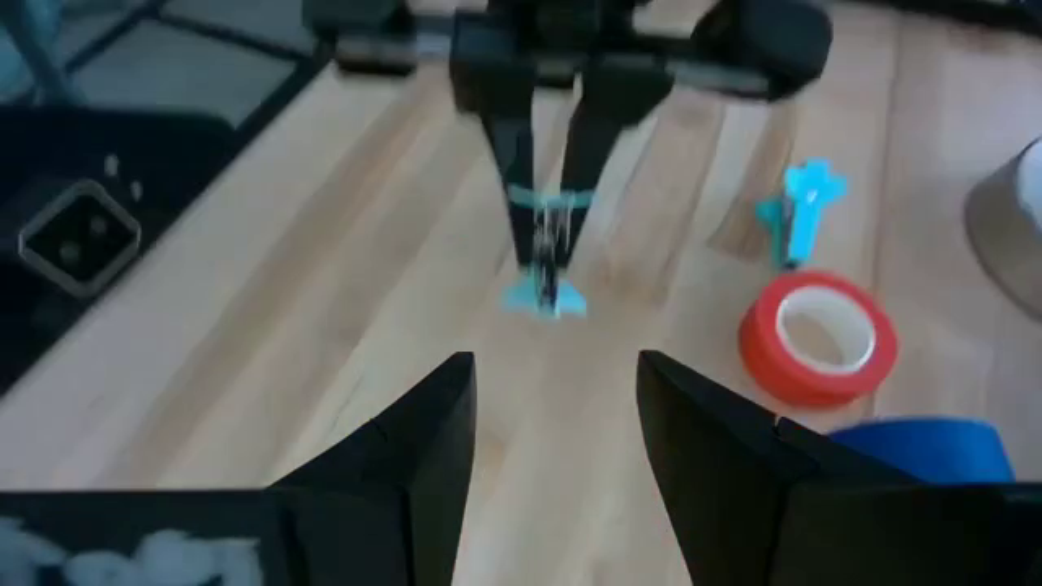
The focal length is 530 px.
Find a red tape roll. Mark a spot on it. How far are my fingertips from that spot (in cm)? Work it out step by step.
Where the fingertips would meet: pixel (569, 382), depth ~ 10.9 cm
Red tape roll: pixel (808, 381), depth ~ 22.6 cm
Forward = object depth - fingertip depth = 22.6 - 10.9 = 11.7 cm
Right of the fingertips ~ 11.4 cm
Down from the fingertips ~ 2.0 cm
Total distance = sqrt(forward**2 + right**2 + down**2) = sqrt(11.7**2 + 11.4**2 + 2.0**2) = 16.5 cm
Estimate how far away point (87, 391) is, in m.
0.250
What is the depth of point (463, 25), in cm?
18.3
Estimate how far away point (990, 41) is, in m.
0.385
